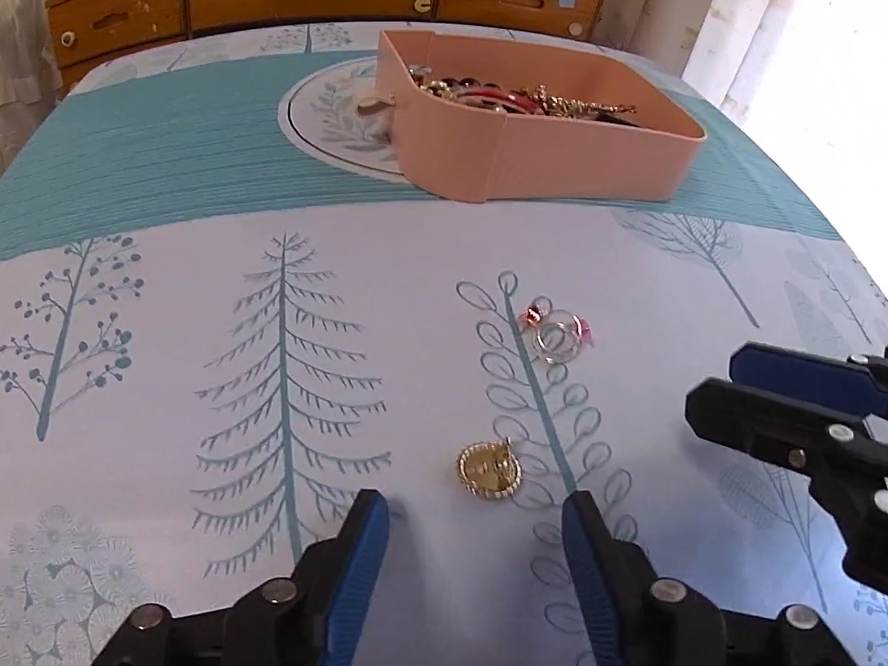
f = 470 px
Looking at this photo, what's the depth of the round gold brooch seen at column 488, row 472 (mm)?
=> Roughly 136 millimeters.
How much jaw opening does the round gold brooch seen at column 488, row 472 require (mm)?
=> roughly 20 millimeters
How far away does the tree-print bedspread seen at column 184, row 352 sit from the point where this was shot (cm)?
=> 14 centimeters, roughly.
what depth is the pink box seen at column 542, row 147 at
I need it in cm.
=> The depth is 20 centimeters.
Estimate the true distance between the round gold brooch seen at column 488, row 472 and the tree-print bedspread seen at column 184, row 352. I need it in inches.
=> It comes to 4 inches.
